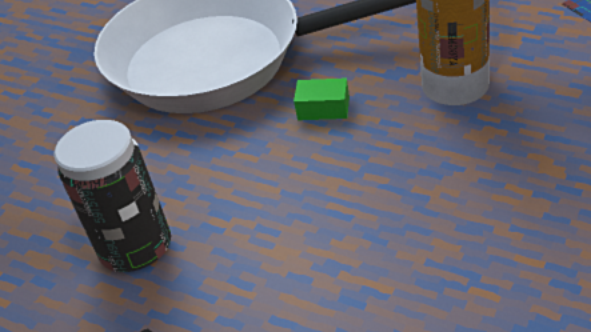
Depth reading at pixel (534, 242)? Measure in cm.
78.3

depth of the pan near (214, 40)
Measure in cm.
109.1

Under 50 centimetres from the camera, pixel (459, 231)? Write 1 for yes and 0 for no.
0

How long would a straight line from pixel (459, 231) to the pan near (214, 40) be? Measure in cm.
43.9

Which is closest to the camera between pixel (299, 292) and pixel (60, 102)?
pixel (299, 292)

